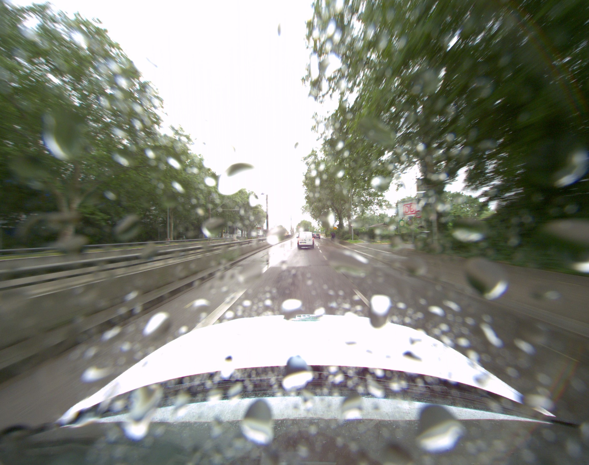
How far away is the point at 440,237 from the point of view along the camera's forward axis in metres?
14.4

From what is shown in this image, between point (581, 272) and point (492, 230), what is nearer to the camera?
point (581, 272)

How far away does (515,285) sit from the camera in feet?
19.0

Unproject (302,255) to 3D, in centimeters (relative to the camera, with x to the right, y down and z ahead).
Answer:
(41, 243, 2192)

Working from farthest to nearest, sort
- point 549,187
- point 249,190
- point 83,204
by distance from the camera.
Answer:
point 249,190
point 83,204
point 549,187

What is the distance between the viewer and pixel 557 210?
7.72 meters

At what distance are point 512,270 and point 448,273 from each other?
2193mm

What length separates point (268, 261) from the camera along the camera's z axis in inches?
472

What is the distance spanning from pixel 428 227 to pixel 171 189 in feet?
101

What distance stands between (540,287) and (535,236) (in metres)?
4.54

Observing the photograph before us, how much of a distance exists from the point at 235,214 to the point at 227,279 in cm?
6437

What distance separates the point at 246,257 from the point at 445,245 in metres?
12.3

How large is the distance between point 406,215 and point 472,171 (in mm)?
23980

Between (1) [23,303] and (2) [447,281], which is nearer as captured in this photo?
(2) [447,281]

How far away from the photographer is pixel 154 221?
163 ft

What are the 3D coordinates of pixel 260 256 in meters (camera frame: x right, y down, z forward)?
(-2.51, 1.68, 14.53)

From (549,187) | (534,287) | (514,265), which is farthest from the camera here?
(514,265)

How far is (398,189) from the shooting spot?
2732 cm

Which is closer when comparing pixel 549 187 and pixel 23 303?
pixel 549 187

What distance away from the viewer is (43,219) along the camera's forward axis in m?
32.9

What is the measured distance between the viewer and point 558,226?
7.61m

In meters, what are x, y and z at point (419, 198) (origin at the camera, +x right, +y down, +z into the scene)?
(8.12, -2.15, 14.75)

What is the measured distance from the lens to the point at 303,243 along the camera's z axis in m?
22.0
